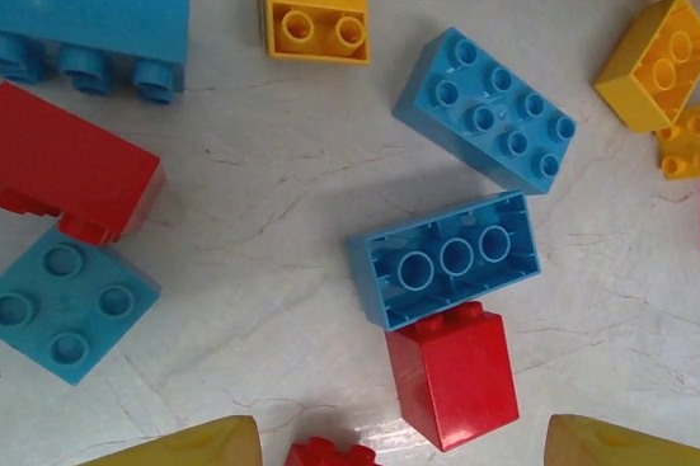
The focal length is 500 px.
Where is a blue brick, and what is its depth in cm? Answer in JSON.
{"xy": [423, 266], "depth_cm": 16.8}
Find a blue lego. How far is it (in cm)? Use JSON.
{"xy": [463, 100], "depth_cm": 17.2}
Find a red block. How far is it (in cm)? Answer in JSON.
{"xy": [65, 166], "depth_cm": 10.3}
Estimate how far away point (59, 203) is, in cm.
10.3
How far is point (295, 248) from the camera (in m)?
0.171
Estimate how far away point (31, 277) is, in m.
0.125
